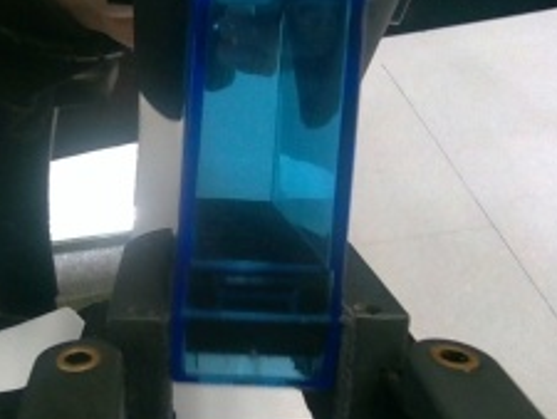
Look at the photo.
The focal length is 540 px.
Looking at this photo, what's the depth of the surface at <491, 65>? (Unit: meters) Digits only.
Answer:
0.440
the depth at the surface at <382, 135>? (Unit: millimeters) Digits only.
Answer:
379
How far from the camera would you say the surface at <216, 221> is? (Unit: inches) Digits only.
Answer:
3.0
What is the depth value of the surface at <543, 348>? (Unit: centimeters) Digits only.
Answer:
24.7
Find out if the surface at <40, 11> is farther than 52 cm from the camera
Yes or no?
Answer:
no
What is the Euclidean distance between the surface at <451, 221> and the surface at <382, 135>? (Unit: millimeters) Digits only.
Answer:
92
